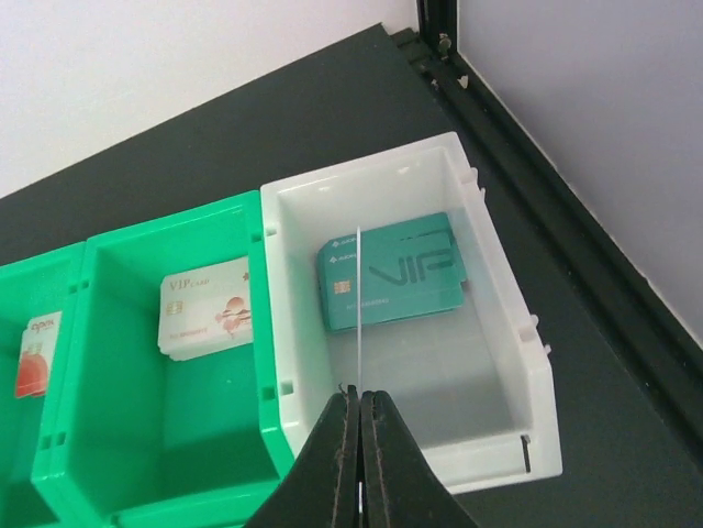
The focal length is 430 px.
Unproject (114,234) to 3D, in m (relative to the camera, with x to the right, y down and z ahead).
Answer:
(-0.147, -0.019, 0.270)

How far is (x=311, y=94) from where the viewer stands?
0.413 metres

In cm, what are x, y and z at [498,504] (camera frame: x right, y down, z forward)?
(8.0, 12.6, 22.6)

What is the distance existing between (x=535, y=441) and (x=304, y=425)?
10.5cm

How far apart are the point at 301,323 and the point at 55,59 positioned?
35.4cm

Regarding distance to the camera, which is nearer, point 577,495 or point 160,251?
point 577,495

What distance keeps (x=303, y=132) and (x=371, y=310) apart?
0.197 meters

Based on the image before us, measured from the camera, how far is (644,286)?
269 millimetres

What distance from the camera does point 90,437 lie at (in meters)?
0.225

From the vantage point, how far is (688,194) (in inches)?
9.03

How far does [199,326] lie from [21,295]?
0.442 ft

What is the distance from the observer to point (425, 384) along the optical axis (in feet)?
0.850

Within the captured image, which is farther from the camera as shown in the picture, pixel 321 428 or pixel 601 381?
pixel 601 381

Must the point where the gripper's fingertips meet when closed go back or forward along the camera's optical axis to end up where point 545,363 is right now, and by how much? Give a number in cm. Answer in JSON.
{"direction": "forward", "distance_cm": 8.4}

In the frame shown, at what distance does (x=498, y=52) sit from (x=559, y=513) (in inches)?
13.31

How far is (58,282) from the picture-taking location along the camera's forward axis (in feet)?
0.970

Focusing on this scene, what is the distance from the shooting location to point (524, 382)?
19.2cm

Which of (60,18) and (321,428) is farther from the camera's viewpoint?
(60,18)

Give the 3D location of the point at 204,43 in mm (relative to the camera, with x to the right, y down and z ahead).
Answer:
(-137, -213, 410)

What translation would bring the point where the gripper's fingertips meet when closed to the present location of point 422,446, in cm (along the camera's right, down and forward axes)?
(4.0, 6.9, 14.8)

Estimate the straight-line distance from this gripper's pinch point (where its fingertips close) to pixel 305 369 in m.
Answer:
0.122

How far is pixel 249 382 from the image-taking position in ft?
0.934

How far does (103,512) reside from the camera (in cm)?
22.0

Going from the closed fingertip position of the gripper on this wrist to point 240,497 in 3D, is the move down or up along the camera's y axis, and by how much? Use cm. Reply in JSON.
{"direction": "down", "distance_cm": 8.3}

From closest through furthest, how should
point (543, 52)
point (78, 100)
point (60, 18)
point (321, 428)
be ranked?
point (321, 428), point (543, 52), point (60, 18), point (78, 100)

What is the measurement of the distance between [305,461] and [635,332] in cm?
26.4

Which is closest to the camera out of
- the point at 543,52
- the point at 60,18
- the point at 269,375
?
the point at 269,375
